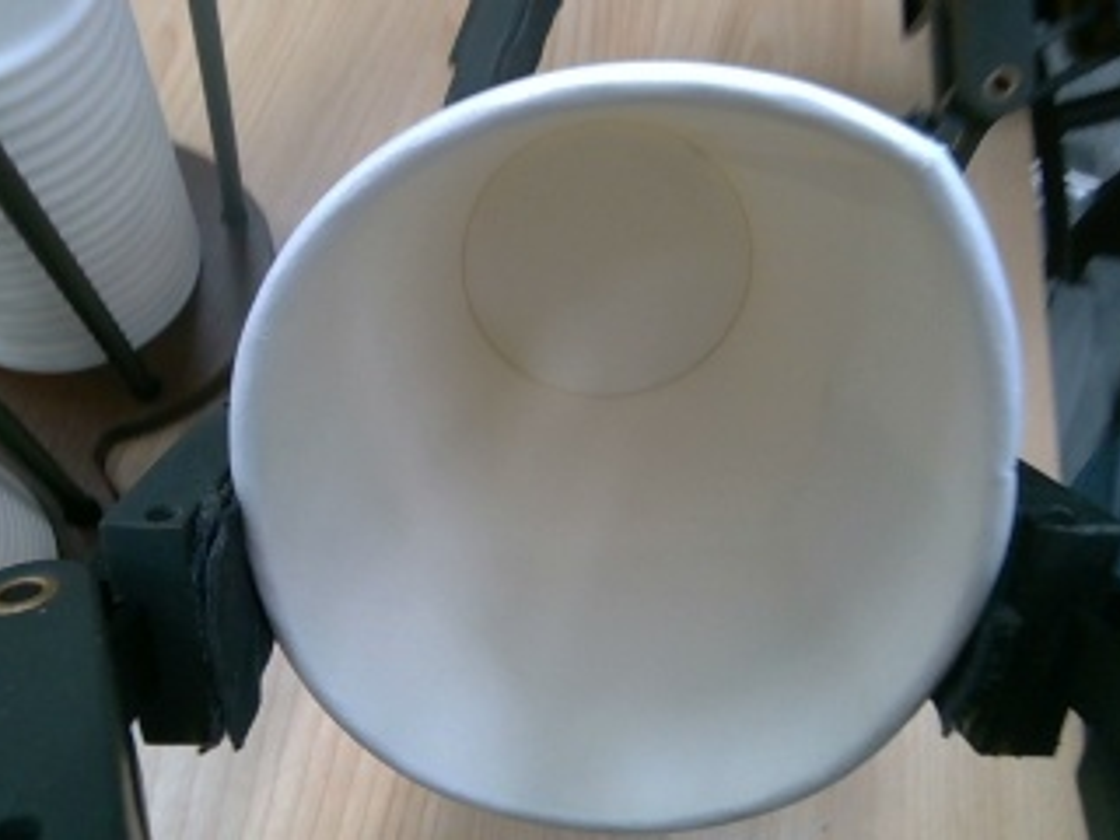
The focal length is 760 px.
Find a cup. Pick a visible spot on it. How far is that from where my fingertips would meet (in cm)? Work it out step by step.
Where the fingertips would meet: at (551, 470), depth ≈ 11.4 cm
Cup: at (621, 435), depth ≈ 13.7 cm
Forward = object depth − fingertip depth = 13.7 − 11.4 = 2.3 cm
Right of the fingertips ≈ 1.5 cm
Down from the fingertips ≈ -0.5 cm
Straight-line distance = √(forward² + right² + down²) = √(2.3² + 1.5² + (-0.5)²) = 2.8 cm
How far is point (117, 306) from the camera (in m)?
0.198
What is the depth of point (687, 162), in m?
0.118
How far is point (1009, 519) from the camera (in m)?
0.069
